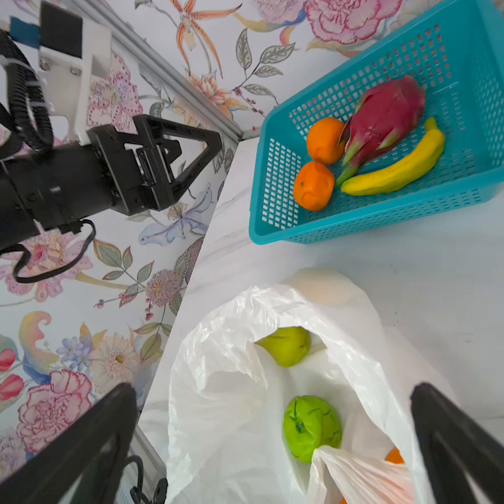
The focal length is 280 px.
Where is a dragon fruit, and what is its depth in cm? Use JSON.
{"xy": [391, 106], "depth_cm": 39.5}
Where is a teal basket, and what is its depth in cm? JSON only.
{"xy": [452, 48], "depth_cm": 38.6}
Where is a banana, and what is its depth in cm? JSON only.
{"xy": [385, 181], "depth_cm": 41.0}
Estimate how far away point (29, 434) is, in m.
0.56
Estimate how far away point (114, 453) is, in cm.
8.4
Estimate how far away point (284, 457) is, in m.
0.35
